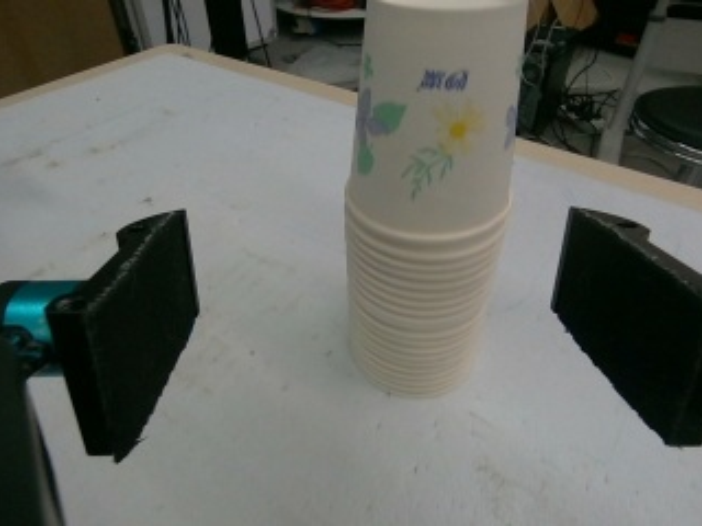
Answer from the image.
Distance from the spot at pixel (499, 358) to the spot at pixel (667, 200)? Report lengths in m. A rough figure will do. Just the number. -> 0.23
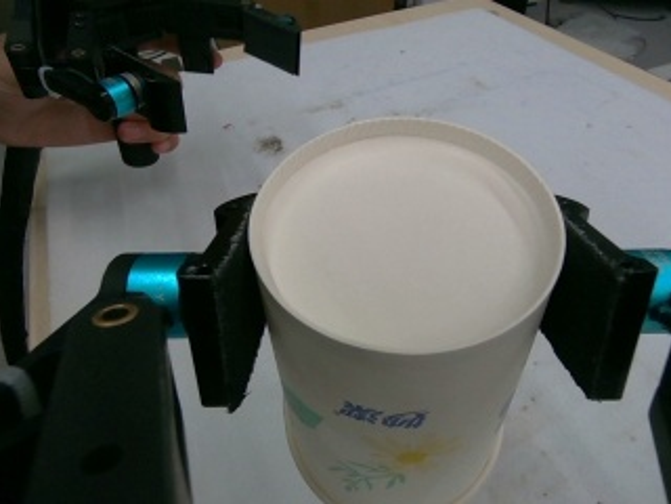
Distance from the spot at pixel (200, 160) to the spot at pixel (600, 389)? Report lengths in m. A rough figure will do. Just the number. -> 0.34
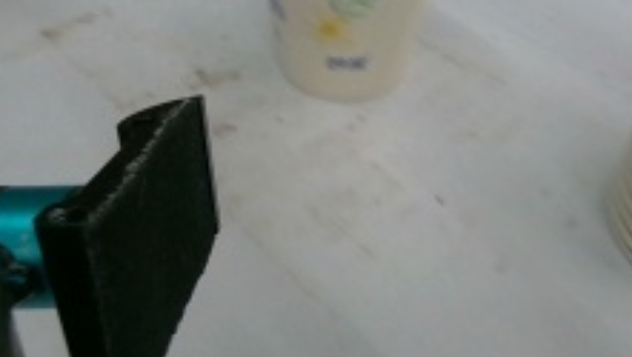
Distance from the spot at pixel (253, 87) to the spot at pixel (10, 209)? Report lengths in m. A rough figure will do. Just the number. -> 0.17
